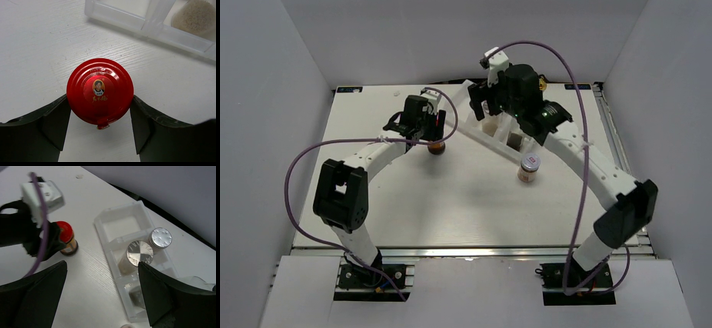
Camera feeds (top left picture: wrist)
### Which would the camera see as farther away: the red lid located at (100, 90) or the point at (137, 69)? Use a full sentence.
As for the red lid located at (100, 90) and the point at (137, 69), the farther away is the point at (137, 69).

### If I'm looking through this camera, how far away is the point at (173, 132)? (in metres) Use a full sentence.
Seen from the camera, the point at (173, 132) lies at a depth of 0.05m.

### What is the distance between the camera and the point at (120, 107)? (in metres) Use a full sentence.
The z-distance from the camera to the point at (120, 107) is 0.13m.

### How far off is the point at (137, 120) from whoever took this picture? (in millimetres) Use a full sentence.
Relative to the camera, the point at (137, 120) sits at a depth of 104mm.

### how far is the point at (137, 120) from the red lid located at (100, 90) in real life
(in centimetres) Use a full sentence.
The distance separating the red lid located at (100, 90) and the point at (137, 120) is roughly 4cm.

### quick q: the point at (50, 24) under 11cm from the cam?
No

